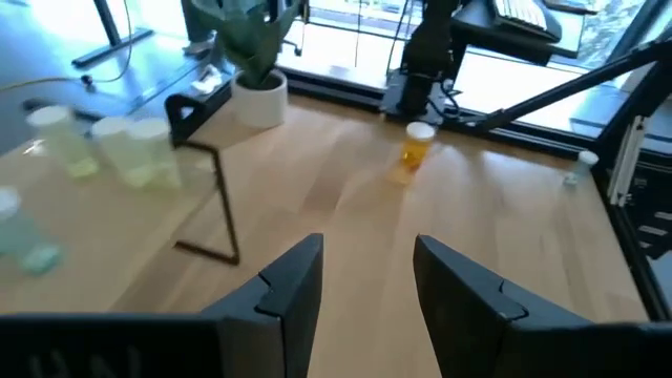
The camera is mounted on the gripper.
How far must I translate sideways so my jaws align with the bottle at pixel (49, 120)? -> Left by 238 millimetres
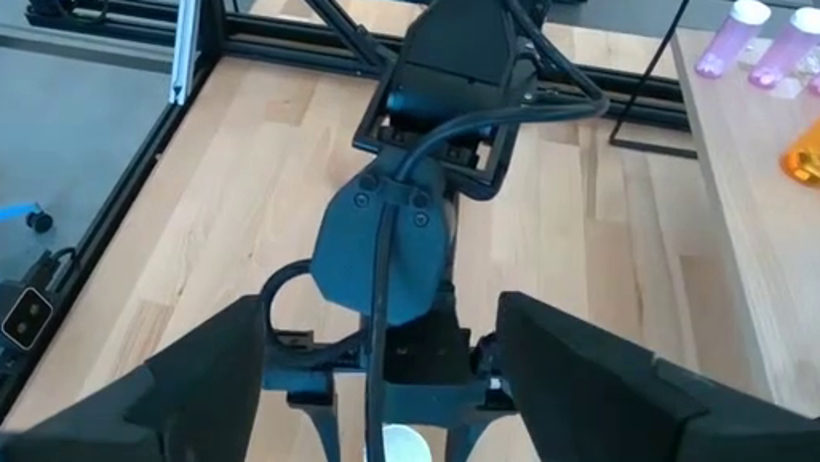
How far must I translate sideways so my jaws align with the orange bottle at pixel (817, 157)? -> Right by 346 millimetres
